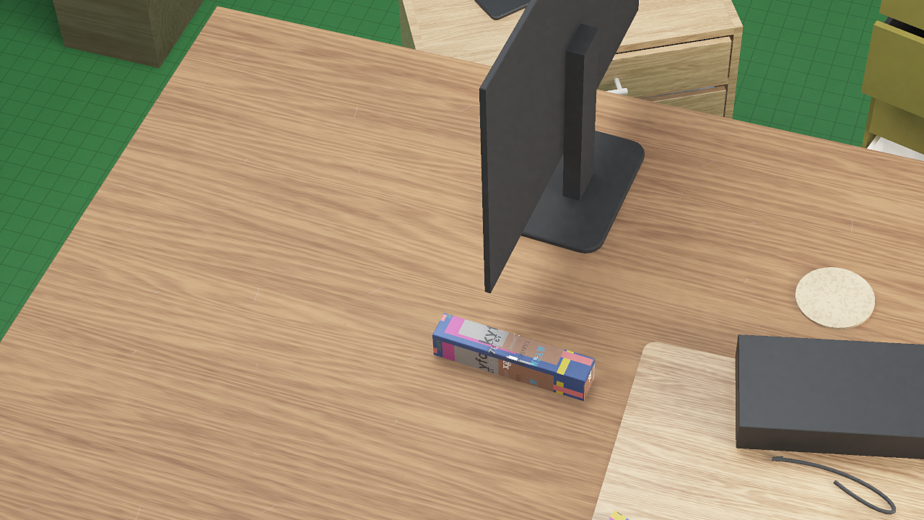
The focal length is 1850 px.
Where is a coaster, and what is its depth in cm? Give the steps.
Location: (834, 298)
Edges: (795, 298), (874, 298)
Apparent span = 874 - 795 = 79 px
True span ~ 10.3 cm
Depth = focal length * true span / apparent span = 1850 * 10.3 / 79 = 241.2 cm
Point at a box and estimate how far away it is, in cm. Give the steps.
Location: (514, 357)
Edges: (434, 332), (593, 381)
Apparent span = sqrt((593 - 434)**2 + (381 - 332)**2) = 166 px
True span ~ 21.2 cm
Depth = focal length * true span / apparent span = 1850 * 21.2 / 166 = 236.3 cm
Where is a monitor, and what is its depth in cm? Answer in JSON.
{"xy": [553, 132], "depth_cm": 241.2}
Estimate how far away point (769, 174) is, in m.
2.583
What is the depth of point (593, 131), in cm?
251.0
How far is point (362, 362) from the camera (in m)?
2.385
